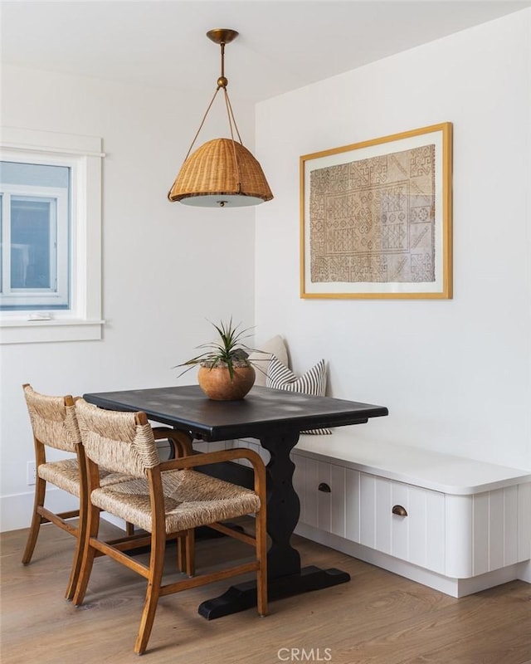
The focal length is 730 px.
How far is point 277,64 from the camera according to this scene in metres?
3.96

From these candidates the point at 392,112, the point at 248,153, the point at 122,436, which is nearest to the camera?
the point at 122,436

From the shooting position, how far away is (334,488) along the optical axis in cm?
345

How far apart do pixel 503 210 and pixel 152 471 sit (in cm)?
193

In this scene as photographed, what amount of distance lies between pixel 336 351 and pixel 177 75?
1812 mm

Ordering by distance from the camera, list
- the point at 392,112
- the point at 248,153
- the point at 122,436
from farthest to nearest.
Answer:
the point at 392,112 > the point at 248,153 > the point at 122,436

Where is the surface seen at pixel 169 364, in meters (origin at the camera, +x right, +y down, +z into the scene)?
(-0.59, 0.20, 4.48)

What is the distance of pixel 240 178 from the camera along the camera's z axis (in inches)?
120

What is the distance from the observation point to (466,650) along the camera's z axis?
2.54 m

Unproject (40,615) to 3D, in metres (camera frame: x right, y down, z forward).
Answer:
(-0.87, 1.09, 2.81)

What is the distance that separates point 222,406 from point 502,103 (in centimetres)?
182

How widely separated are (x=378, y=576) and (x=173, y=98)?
2969mm

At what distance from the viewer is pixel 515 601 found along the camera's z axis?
9.73 feet

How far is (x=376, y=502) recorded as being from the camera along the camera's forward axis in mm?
3256

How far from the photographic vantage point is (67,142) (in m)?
4.05

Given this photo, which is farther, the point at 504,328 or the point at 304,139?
the point at 304,139

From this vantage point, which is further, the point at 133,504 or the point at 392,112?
the point at 392,112

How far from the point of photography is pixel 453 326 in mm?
3504

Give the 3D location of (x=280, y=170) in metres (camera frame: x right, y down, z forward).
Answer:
(0.10, -1.02, 4.64)

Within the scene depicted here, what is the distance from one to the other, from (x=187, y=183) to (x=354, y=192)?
1.27 m

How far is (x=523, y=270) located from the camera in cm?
317

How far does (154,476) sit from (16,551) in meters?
1.47

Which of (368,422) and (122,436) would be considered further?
(368,422)
